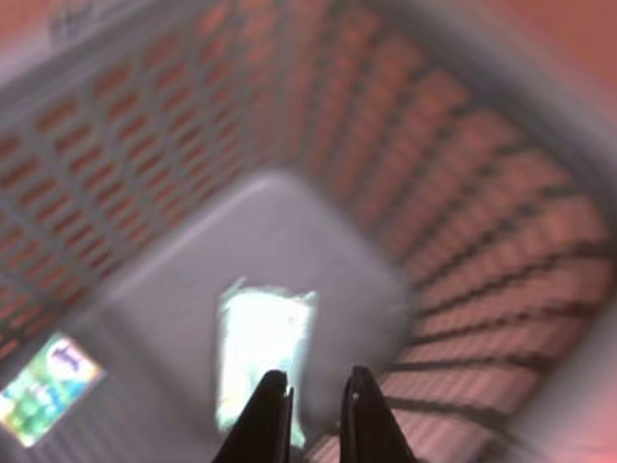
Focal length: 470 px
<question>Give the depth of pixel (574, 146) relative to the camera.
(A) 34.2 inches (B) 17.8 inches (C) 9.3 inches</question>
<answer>C</answer>
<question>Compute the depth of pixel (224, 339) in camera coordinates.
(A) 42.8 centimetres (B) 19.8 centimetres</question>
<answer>A</answer>
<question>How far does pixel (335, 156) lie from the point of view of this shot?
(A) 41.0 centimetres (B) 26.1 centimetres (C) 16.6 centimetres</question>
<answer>A</answer>
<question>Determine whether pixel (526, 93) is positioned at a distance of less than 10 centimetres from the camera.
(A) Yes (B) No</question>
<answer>B</answer>
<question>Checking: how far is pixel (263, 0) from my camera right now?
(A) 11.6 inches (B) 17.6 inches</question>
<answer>A</answer>
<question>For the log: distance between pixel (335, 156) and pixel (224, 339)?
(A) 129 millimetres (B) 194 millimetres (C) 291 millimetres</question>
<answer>B</answer>
